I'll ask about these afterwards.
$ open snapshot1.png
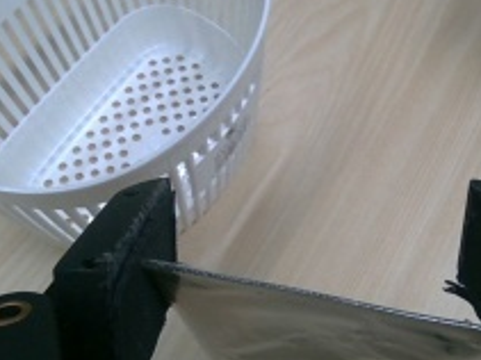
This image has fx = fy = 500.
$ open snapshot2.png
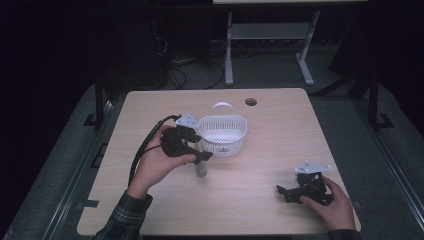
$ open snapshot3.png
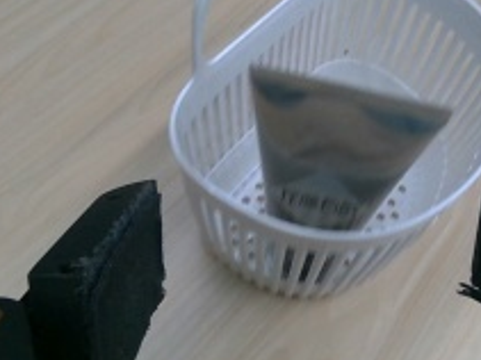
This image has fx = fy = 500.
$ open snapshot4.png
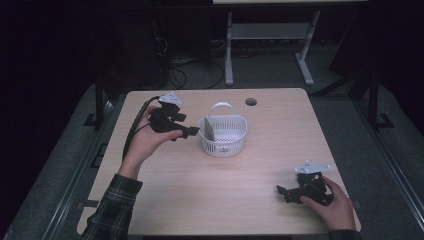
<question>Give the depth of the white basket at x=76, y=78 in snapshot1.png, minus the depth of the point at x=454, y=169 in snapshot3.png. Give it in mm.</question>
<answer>37 mm.</answer>
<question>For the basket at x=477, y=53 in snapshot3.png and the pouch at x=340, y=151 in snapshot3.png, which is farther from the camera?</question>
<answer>The basket.</answer>
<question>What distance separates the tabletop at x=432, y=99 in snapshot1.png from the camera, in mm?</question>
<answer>~300 mm.</answer>
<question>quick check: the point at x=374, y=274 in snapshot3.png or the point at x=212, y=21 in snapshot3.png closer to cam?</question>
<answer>The point at x=374, y=274 in snapshot3.png.</answer>
